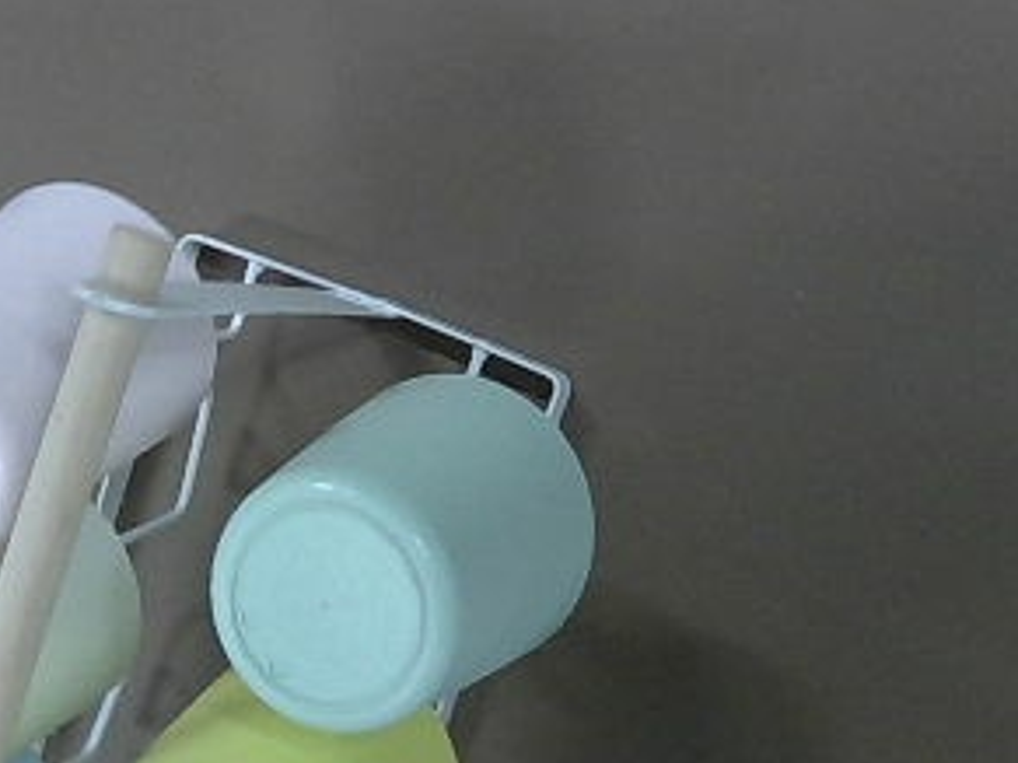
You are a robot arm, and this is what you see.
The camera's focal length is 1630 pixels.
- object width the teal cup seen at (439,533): 6.2 cm.
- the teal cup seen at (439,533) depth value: 32.6 cm.
